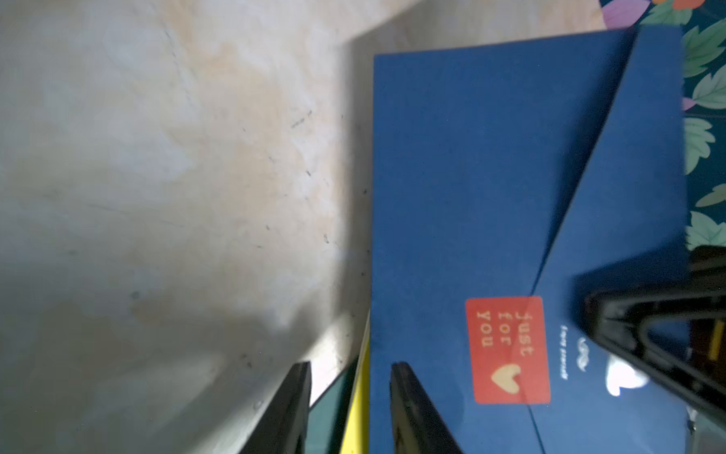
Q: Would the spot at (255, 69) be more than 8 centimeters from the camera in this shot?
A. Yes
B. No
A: A.
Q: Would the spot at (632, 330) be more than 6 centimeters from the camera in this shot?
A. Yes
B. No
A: A.
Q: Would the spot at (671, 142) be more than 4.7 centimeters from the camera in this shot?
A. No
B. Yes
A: B.
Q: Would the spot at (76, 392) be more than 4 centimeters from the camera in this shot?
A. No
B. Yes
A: B.
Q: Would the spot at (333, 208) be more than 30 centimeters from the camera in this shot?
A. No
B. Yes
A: A.
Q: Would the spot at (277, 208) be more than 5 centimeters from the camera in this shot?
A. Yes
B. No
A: A.
